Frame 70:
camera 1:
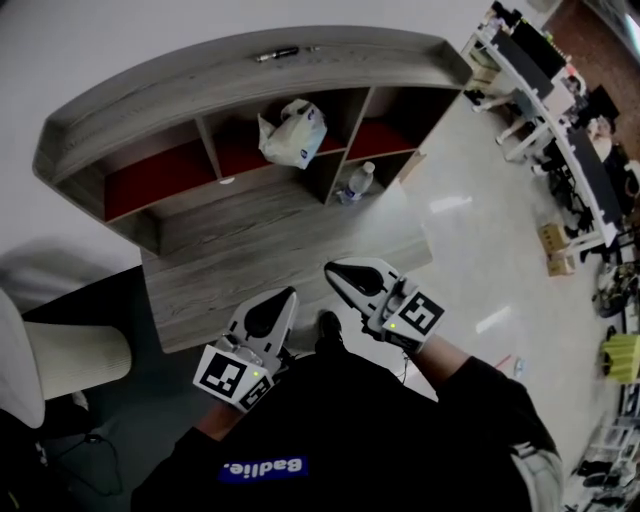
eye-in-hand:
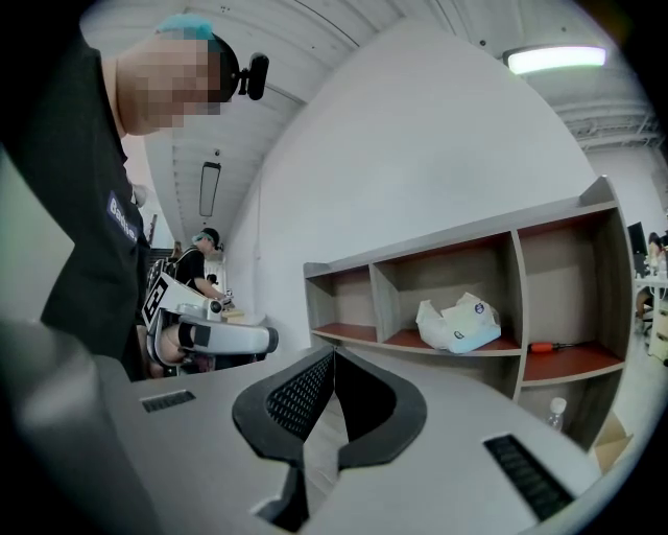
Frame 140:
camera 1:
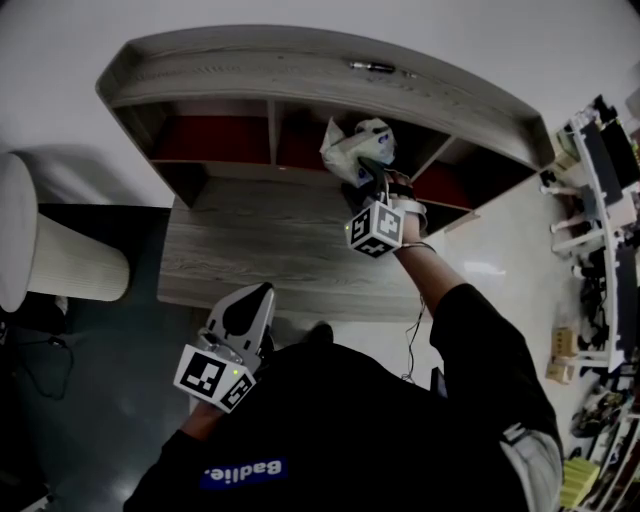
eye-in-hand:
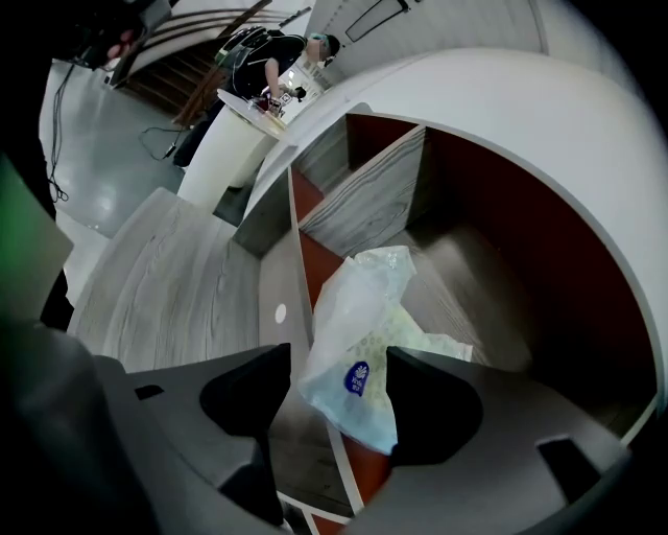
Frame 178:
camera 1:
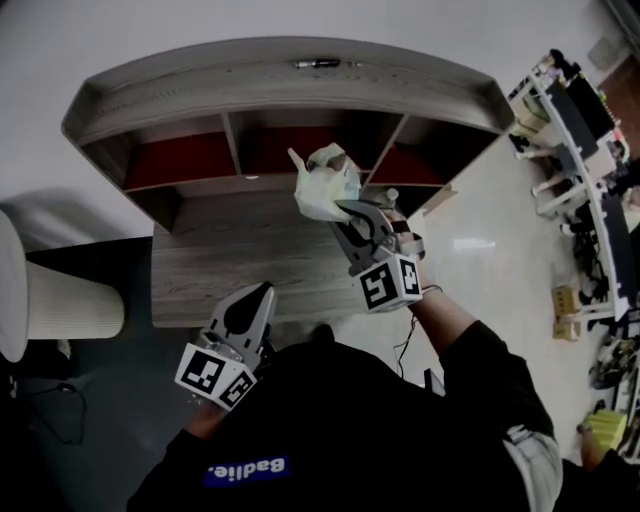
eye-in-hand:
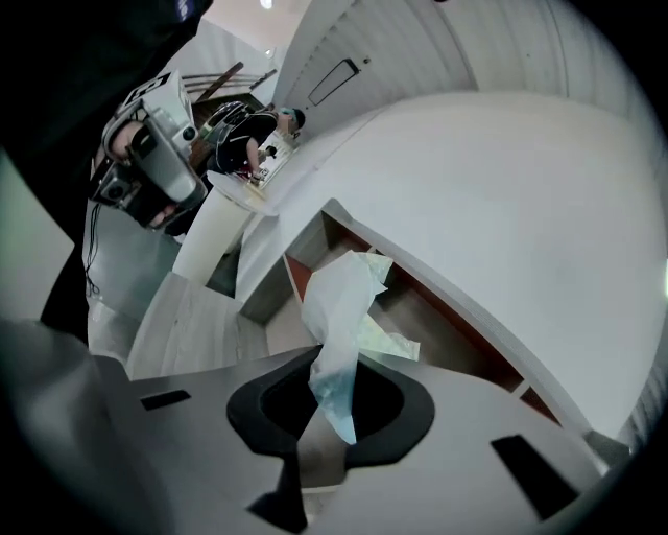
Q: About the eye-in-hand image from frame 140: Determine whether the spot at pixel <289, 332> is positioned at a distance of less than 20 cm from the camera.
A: No.
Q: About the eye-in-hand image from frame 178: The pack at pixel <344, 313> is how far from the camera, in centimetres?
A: Depth: 9.7 cm.
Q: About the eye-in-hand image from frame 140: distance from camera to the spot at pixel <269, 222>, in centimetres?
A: It's 51.6 cm away.
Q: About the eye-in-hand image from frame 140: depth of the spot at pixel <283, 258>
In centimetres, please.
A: Its depth is about 48.5 cm.
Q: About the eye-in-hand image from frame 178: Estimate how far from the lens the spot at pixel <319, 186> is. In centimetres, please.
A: About 105.8 cm from the camera.
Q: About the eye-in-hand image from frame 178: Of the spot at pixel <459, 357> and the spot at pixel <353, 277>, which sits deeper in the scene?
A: The spot at pixel <459, 357>, I'd say.
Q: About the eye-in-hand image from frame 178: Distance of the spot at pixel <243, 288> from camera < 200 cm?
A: Yes.
